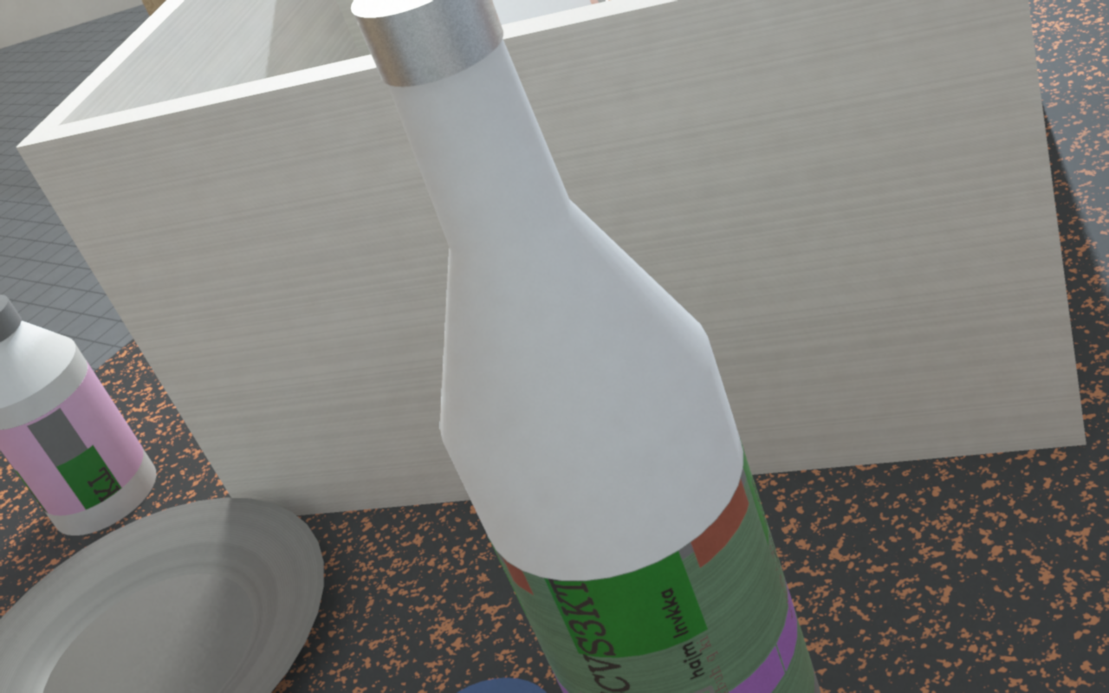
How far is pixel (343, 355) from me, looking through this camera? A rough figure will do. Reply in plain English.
The depth of pixel (343, 355) is 60 cm.

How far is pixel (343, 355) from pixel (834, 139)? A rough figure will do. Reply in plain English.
A string stretched from pixel (343, 355) to pixel (834, 139) would measure 24 cm.

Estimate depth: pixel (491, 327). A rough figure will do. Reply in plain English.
The camera sees pixel (491, 327) at a depth of 33 cm.

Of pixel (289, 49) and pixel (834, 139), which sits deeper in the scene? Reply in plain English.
Ranking pixel (289, 49) and pixel (834, 139) by depth, the farther comes out as pixel (289, 49).

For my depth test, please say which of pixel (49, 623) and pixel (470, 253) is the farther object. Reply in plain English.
For pixel (49, 623) versus pixel (470, 253), the deeper object is pixel (49, 623).

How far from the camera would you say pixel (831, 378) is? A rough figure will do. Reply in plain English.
The camera is separated from pixel (831, 378) by 55 cm.

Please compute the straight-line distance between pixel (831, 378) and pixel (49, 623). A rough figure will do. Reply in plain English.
From pixel (831, 378) to pixel (49, 623) it is 39 cm.

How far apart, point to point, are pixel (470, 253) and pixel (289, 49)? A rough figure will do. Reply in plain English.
Taking depth into account, pixel (470, 253) and pixel (289, 49) are 47 cm apart.

